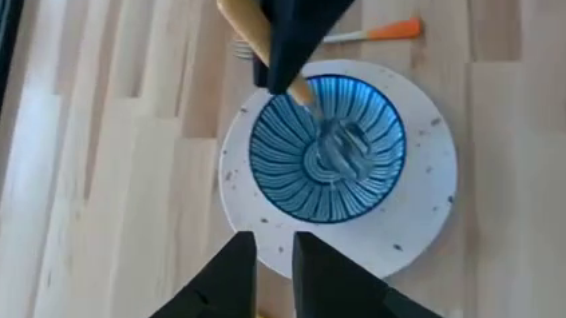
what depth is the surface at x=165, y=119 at 44.1 centimetres
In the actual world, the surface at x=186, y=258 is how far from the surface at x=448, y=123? 26.4 centimetres
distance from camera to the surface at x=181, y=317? 6.1 centimetres
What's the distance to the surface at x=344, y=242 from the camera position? 37.5 centimetres
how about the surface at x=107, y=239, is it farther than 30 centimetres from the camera yep
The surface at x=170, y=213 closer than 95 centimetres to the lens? yep
